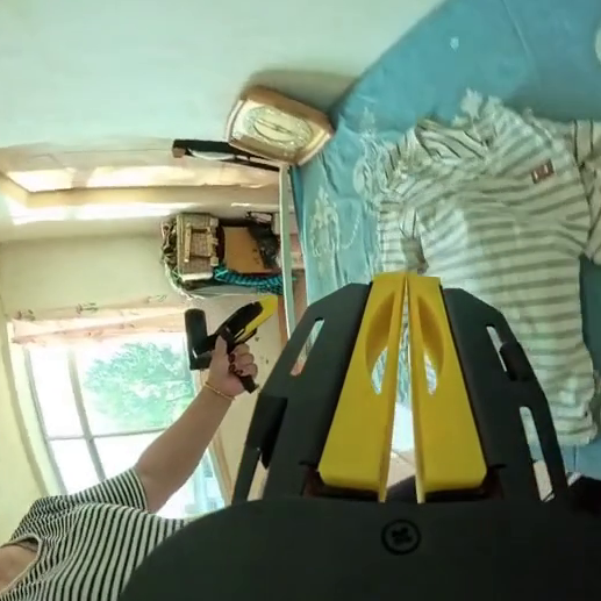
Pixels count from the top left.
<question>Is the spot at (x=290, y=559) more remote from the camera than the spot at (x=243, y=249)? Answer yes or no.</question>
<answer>No</answer>
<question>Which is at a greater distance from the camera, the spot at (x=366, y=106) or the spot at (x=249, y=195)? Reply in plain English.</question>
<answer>The spot at (x=249, y=195) lies farther out.</answer>
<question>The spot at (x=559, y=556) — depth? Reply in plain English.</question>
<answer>I'd say 0.032m.</answer>
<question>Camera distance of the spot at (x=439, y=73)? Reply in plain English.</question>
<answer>Looks like 0.580m.</answer>
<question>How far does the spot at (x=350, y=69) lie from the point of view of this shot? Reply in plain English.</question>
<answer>Approximately 0.868m.</answer>
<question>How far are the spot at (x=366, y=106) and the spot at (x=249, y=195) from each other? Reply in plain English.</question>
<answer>It comes to 1.722m.</answer>
